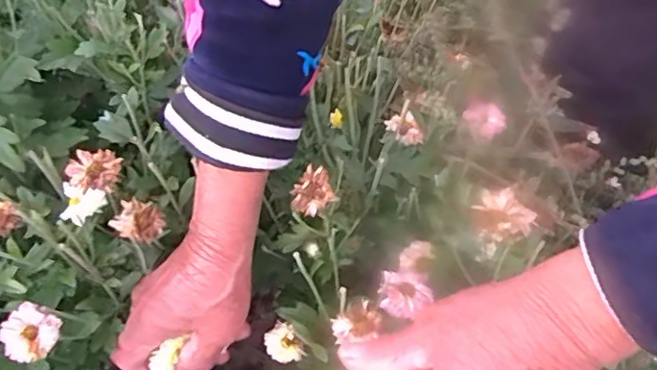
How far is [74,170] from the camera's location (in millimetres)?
327

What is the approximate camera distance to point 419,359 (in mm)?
276

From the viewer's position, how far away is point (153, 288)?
350 mm

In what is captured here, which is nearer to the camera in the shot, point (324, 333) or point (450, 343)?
point (450, 343)

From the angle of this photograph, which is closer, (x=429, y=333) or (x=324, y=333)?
(x=429, y=333)

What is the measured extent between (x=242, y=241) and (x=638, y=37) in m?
0.33

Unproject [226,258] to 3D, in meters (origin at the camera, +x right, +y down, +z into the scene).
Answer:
(-0.060, 0.043, 0.337)

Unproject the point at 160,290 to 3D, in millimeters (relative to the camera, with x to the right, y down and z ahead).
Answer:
(-102, 64, 346)

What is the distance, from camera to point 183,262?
13.59 inches

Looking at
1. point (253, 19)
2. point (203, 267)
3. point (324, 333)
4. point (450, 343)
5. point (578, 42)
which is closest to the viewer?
point (450, 343)

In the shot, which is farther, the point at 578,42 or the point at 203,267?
the point at 578,42

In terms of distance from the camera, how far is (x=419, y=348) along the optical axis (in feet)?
0.91

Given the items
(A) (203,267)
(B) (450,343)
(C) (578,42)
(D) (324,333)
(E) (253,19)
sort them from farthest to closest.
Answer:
1. (C) (578,42)
2. (D) (324,333)
3. (A) (203,267)
4. (E) (253,19)
5. (B) (450,343)

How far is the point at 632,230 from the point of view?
224 millimetres

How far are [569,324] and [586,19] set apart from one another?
0.942 feet

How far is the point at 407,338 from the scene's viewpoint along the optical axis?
283 millimetres

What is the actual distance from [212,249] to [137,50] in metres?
0.15

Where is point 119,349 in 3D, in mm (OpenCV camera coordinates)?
(-131, 103, 358)

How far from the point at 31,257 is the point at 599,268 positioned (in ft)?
1.06

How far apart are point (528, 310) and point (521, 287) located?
11mm

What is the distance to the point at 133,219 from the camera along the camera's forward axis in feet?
1.10

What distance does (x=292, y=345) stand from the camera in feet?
1.26

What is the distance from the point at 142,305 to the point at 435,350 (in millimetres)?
185
